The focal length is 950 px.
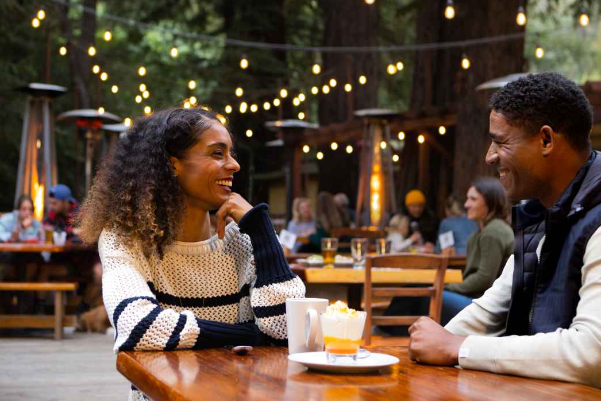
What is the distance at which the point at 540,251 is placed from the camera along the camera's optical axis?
2.46m

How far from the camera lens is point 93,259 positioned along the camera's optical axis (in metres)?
11.6

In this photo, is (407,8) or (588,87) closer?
(588,87)

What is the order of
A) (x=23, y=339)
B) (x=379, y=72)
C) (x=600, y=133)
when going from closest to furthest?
(x=23, y=339), (x=600, y=133), (x=379, y=72)

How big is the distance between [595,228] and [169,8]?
22384 mm

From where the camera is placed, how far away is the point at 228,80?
21534 mm

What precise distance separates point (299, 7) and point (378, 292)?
1151 cm

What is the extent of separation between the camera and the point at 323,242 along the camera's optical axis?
7442 millimetres

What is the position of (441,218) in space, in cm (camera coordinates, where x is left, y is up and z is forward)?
(-253, -31, 1708)

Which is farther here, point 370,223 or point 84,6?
point 84,6

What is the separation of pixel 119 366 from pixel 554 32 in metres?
36.7

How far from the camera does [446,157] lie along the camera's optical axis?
17.3 metres

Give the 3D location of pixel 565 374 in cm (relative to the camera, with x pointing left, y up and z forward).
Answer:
(-60, -40, 218)

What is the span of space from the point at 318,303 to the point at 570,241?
657 mm

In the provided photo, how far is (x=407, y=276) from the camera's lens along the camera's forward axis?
23.5 feet

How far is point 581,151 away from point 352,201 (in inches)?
696

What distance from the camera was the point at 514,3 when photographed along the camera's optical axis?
38.8ft

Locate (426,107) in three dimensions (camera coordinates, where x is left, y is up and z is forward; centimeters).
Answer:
(-207, 153, 1558)

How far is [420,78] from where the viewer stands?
17759mm

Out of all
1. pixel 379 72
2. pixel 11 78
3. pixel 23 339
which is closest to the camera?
pixel 23 339

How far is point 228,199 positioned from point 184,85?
21895 millimetres

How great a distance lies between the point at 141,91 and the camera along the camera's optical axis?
20668mm

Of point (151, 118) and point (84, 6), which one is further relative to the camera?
point (84, 6)
